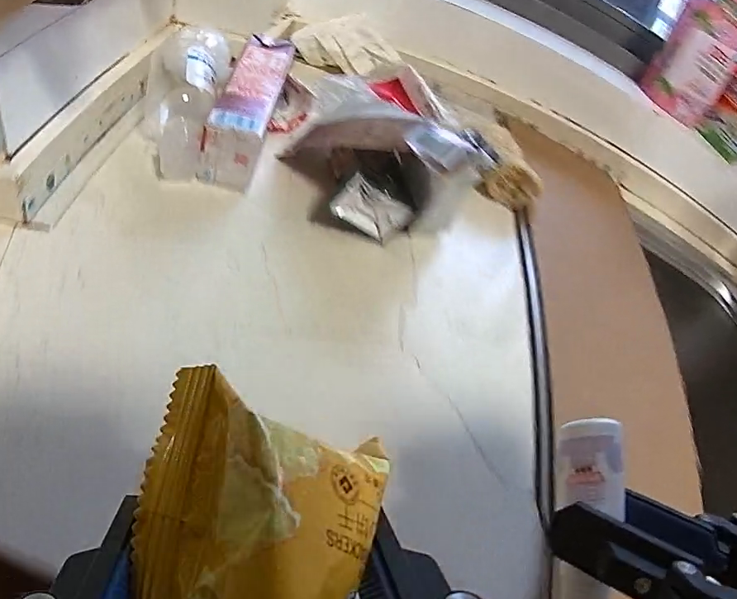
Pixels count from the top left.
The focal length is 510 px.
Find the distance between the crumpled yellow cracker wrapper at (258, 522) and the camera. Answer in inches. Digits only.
3.5
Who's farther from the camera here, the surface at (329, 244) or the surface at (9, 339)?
surface at (329, 244)
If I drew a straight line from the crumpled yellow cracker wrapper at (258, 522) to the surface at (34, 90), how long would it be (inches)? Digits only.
13.5
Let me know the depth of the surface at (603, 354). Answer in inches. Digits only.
15.4
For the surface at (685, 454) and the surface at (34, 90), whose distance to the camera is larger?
surface at (685, 454)
